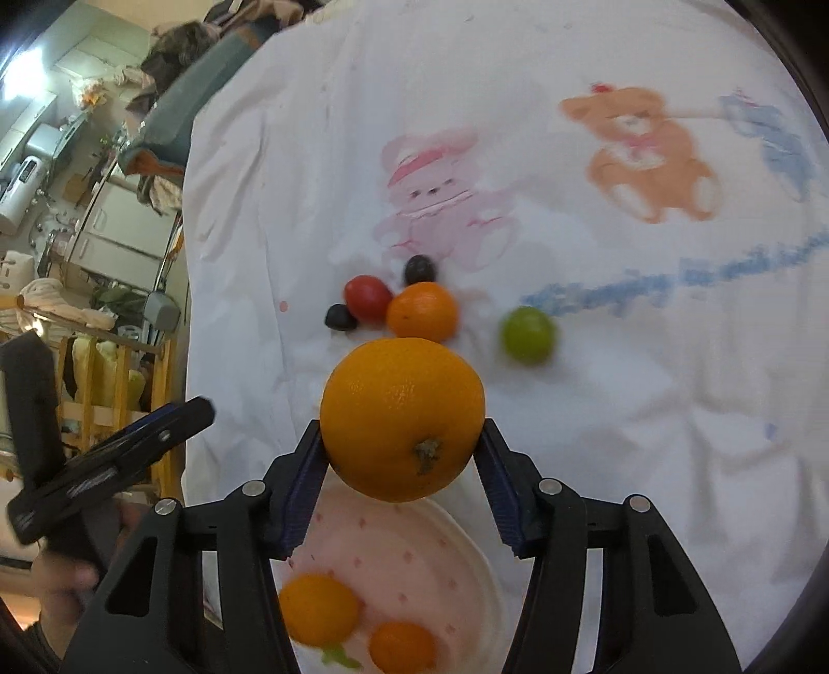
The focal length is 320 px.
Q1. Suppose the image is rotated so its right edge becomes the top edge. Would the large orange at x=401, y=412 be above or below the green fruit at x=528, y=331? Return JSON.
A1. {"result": "below"}

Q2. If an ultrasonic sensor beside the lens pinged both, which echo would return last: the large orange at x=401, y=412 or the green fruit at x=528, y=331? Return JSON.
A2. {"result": "the green fruit"}

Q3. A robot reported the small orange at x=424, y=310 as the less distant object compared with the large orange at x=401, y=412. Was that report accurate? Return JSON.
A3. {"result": "no"}

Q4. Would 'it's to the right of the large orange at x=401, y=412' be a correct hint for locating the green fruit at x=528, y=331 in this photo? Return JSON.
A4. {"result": "yes"}

